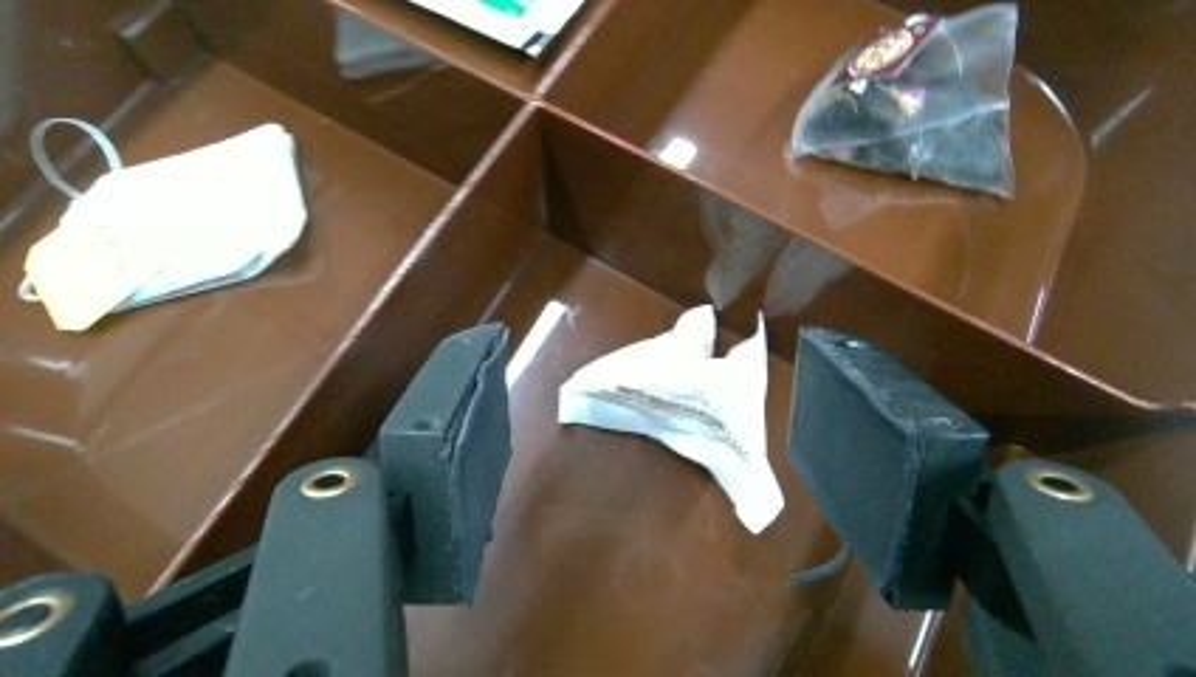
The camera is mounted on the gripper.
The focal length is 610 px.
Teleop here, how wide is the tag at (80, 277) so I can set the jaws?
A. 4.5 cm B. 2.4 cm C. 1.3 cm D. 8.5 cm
B
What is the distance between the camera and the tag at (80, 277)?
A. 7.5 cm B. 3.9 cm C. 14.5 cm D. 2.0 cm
C
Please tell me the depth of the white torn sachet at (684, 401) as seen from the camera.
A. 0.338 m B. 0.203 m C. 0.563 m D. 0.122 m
D
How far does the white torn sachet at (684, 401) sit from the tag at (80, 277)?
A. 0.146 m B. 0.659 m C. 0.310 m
A
